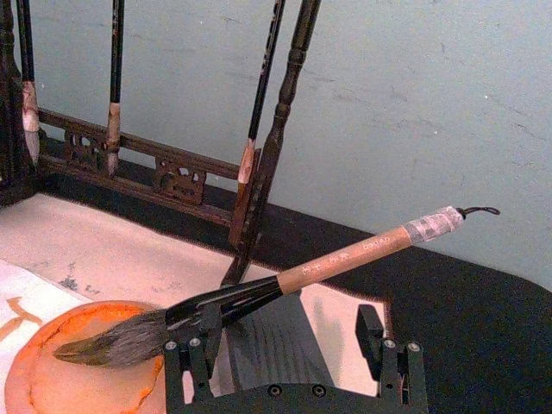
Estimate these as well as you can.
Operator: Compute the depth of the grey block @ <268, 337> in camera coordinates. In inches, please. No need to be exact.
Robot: approximately 9in
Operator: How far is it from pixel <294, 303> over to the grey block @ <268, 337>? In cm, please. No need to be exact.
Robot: approximately 4cm
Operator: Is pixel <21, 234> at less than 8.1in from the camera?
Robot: no
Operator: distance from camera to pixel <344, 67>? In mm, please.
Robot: approximately 404mm
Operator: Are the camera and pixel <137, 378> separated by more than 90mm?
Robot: yes
